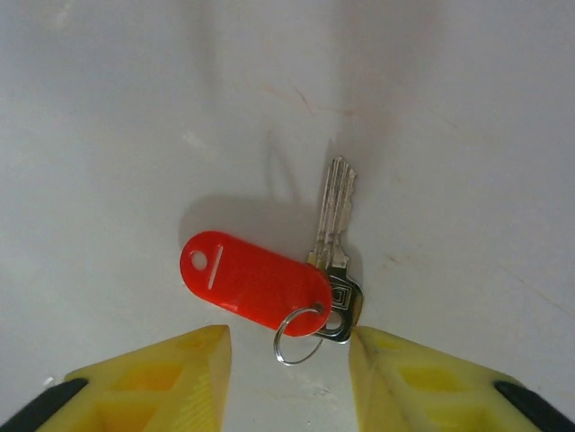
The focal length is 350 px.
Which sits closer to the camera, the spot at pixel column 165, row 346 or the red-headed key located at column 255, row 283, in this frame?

spot at pixel column 165, row 346

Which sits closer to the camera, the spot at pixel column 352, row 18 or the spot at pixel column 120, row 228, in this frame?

spot at pixel column 352, row 18

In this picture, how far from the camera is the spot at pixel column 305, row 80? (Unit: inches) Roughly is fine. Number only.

4

